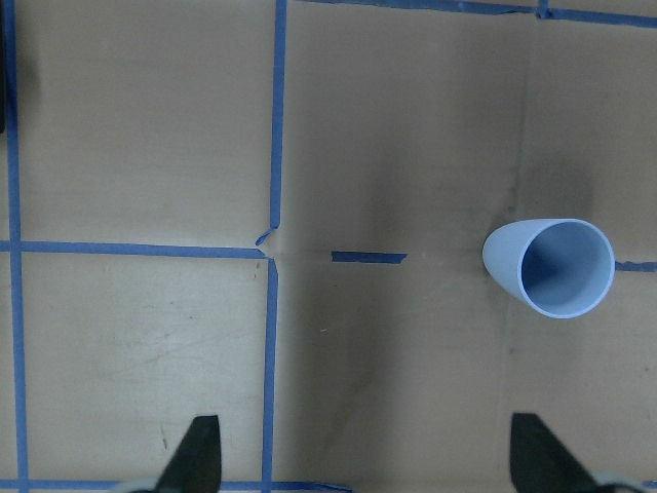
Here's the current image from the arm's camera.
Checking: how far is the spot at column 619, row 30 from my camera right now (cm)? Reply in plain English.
The camera sees the spot at column 619, row 30 at a depth of 45.4 centimeters.
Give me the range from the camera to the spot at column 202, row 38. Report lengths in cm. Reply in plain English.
The range from the camera to the spot at column 202, row 38 is 43.2 centimeters.
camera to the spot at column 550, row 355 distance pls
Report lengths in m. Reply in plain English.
From the viewpoint of this photo, the spot at column 550, row 355 is 0.490 meters away.
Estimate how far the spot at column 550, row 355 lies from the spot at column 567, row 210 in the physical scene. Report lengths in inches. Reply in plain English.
Between the spot at column 567, row 210 and the spot at column 550, row 355, the distance is 5.9 inches.
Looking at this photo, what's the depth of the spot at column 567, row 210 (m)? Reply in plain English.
From the viewpoint of this photo, the spot at column 567, row 210 is 0.473 meters away.
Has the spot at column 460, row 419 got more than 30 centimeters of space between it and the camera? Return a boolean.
True
